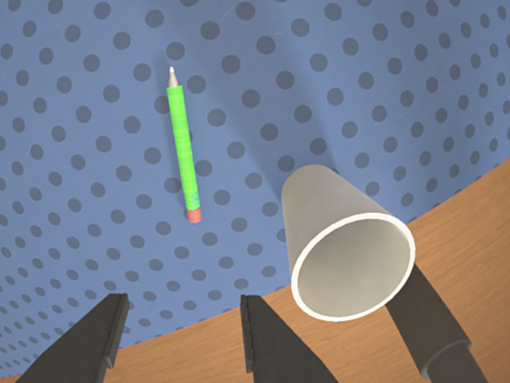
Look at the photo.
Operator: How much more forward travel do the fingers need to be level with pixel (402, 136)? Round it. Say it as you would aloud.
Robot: fifteen centimetres
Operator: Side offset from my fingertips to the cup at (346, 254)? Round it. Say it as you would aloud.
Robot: right eleven centimetres
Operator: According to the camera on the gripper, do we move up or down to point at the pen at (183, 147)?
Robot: up
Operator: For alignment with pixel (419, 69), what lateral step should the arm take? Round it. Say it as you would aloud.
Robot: right eighteen centimetres
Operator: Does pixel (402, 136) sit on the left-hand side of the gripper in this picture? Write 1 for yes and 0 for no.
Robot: 0
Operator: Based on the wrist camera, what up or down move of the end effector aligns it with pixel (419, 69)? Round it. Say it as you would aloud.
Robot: up nine centimetres
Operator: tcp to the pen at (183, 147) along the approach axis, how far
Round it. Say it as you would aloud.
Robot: fourteen centimetres
